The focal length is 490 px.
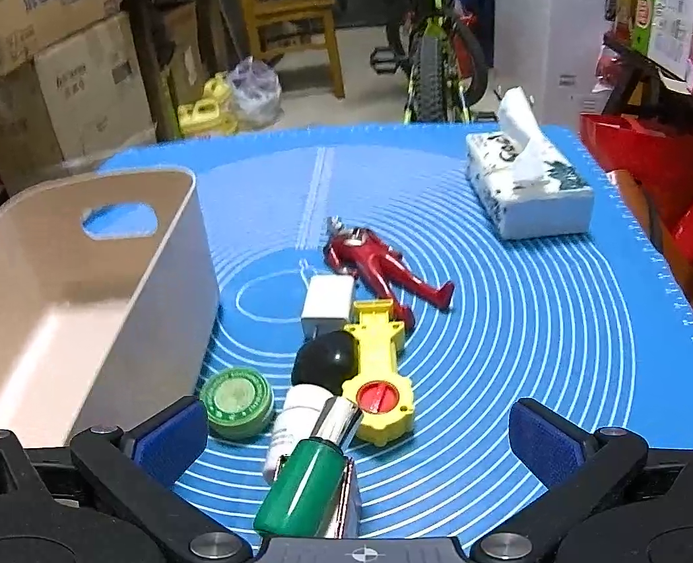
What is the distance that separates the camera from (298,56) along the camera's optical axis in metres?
2.63

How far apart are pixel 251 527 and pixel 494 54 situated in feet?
7.16

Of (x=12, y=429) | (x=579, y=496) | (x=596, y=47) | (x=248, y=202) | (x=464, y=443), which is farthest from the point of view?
(x=596, y=47)

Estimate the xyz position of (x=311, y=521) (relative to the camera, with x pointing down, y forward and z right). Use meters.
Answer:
(0.105, 0.199, -0.016)

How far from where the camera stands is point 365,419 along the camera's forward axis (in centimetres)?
29.2

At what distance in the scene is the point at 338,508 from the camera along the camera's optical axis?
21.5cm

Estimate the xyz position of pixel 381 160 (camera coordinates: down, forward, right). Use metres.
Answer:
(-0.149, 0.598, 0.042)

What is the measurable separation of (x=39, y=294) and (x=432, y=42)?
85.2 cm

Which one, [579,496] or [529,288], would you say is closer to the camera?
[579,496]

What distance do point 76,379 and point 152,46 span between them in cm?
120.4

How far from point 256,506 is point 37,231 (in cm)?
32.1

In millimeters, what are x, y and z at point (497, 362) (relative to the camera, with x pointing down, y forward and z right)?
(59, 347, 111)

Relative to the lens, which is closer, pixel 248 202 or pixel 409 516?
pixel 409 516

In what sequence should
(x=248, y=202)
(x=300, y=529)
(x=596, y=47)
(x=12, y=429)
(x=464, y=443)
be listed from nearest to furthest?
1. (x=300, y=529)
2. (x=464, y=443)
3. (x=12, y=429)
4. (x=248, y=202)
5. (x=596, y=47)

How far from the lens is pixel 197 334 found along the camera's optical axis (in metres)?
0.35

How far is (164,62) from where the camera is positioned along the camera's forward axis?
4.494 feet

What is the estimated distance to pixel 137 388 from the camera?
25.2 cm

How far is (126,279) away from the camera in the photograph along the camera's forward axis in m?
0.43

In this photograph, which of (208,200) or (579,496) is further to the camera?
(208,200)

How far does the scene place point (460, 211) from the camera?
498 mm

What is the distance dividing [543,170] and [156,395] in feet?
1.18

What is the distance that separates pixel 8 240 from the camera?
372 mm

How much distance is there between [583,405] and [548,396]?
0.03m
